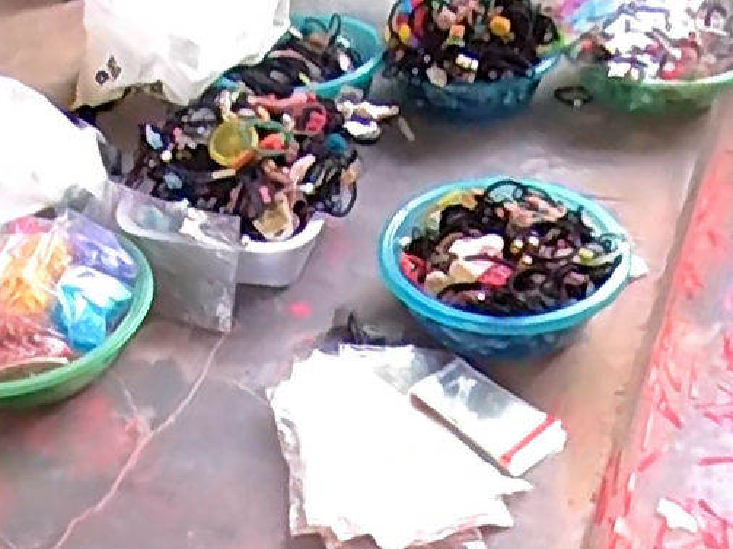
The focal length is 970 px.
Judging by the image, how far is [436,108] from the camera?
48.27 inches

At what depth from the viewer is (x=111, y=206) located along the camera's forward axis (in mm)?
973

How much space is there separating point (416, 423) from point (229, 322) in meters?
0.223

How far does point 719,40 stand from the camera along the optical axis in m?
1.184

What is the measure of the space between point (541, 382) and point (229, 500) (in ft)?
0.975

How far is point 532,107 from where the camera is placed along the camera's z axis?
1.253 m

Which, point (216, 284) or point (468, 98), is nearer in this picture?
point (216, 284)

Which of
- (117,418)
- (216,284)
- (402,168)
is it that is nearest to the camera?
(117,418)

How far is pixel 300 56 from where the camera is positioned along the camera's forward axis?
1240 mm

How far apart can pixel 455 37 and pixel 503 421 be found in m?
0.511

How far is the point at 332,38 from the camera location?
1.299 meters

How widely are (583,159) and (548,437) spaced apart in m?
0.475

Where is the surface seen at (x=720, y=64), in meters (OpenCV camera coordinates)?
(0.426, -0.253, 1.197)

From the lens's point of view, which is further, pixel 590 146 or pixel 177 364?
pixel 590 146

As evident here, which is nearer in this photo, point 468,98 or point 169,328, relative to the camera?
point 169,328

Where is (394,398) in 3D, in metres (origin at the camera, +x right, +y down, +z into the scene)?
(0.024, 0.109, 0.852)

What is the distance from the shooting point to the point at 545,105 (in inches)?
50.96

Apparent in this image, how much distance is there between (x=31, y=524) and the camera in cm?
75.6

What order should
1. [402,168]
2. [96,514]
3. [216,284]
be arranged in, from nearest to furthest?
1. [96,514]
2. [216,284]
3. [402,168]

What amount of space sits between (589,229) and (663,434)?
291 mm

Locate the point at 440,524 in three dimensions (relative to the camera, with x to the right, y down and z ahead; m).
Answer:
(0.057, 0.192, 0.739)

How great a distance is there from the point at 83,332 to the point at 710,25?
0.819 m

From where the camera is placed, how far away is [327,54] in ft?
4.173
